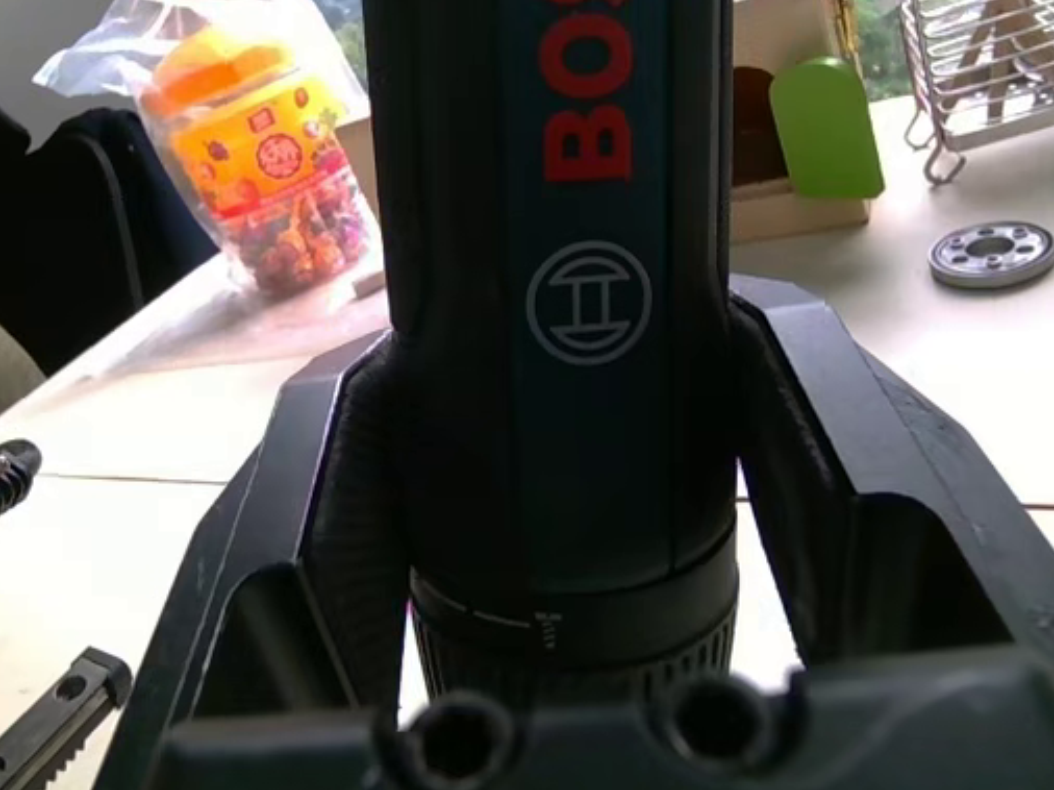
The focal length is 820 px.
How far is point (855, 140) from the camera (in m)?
0.36
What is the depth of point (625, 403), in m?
0.07
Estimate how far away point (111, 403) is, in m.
0.56
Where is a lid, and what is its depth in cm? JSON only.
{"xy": [211, 63], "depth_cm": 57.8}
